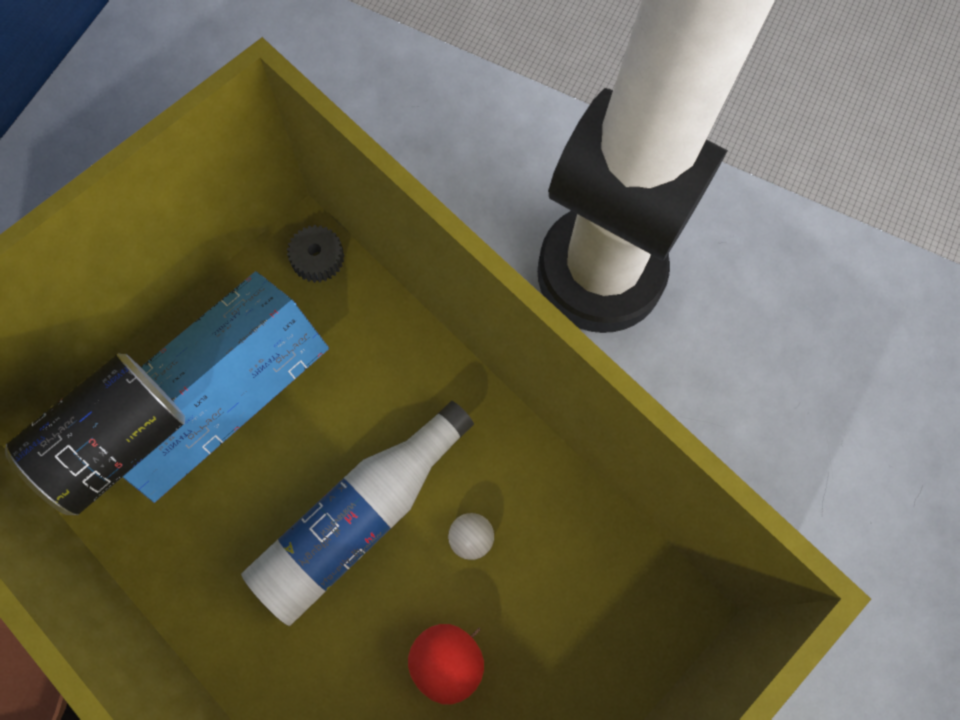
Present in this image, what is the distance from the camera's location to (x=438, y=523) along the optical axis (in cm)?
77.7

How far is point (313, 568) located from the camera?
708 millimetres

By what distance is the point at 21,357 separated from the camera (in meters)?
0.72

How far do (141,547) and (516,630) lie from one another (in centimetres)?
34.0

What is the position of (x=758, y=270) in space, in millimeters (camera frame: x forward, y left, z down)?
(863, -279, -90)

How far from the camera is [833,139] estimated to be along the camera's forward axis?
1.94 meters

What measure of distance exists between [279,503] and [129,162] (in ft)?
1.05

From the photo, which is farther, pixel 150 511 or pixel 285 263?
pixel 285 263

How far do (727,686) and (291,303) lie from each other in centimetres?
45.7

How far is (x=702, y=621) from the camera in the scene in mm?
754

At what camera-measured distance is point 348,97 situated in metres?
0.92

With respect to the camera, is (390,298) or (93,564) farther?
(390,298)

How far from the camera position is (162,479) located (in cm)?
73.6

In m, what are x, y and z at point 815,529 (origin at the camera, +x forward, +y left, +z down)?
(0.783, -0.305, 0.154)

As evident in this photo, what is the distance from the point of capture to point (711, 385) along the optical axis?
82.4cm

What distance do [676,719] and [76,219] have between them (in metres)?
0.59

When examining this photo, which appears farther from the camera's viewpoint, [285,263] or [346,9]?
[346,9]
